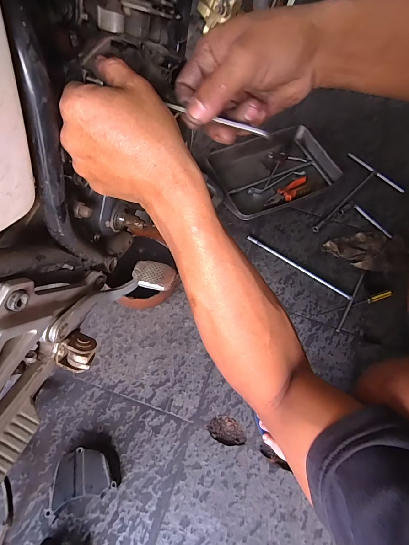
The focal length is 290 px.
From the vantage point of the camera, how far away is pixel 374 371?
264 millimetres

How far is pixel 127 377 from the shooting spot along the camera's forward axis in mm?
610

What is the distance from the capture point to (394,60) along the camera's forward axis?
0.240 m

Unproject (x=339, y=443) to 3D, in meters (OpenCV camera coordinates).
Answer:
(0.094, 0.120, 0.204)

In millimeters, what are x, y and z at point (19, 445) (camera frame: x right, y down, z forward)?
(-151, 142, 239)

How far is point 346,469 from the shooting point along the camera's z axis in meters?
0.196

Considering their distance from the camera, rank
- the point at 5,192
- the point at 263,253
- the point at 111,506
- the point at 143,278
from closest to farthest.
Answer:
the point at 5,192 < the point at 143,278 < the point at 111,506 < the point at 263,253

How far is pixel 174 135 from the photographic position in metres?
0.227

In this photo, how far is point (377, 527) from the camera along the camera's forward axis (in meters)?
0.176

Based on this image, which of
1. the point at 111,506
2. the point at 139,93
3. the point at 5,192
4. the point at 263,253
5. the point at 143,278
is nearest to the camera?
the point at 5,192

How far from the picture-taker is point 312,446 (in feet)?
0.724

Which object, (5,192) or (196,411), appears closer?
(5,192)

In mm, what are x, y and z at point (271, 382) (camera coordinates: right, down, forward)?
(60, 99, 262)

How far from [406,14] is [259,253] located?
21.30 inches

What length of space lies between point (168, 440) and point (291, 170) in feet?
2.421

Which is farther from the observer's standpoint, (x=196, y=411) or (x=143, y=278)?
(x=196, y=411)

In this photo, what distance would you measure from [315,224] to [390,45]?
1.811 ft

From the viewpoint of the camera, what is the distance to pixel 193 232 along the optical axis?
9.23 inches

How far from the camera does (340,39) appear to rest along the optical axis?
8.92 inches

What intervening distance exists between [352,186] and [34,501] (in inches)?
40.38

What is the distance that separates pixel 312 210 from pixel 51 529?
0.884 m

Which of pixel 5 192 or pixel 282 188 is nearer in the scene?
pixel 5 192

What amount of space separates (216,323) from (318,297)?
0.513 meters
